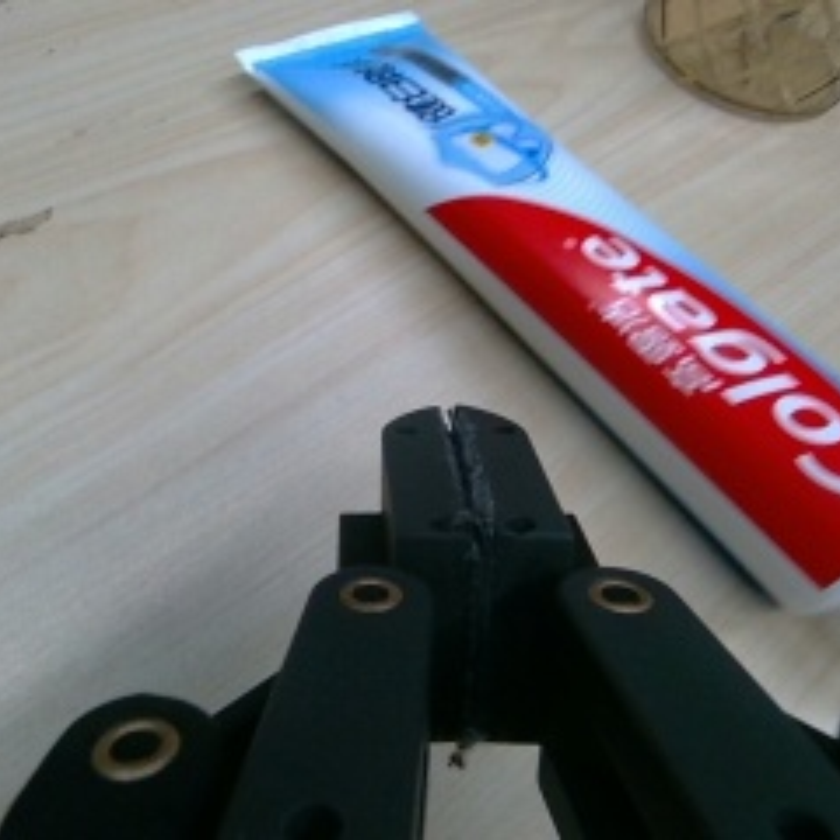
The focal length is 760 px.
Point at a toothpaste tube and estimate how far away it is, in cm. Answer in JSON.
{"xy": [820, 495], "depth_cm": 13.1}
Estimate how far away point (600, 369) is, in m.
0.15
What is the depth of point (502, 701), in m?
0.08
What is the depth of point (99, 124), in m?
0.19
